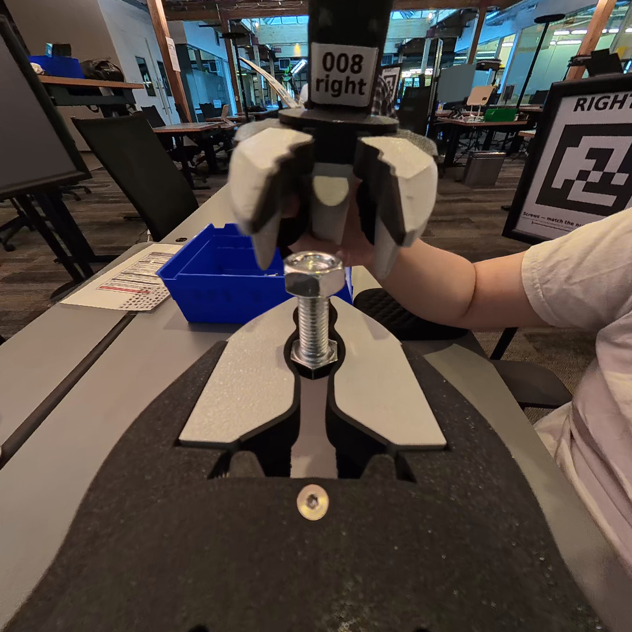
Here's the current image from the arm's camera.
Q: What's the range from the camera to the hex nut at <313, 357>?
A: 8.9 cm
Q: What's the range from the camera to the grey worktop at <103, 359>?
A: 39.6 cm
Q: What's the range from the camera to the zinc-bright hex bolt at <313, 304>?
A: 7.9 cm
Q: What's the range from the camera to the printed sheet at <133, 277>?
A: 58.0 cm
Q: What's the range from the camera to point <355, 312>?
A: 11.3 cm
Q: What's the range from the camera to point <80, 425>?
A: 31.5 cm
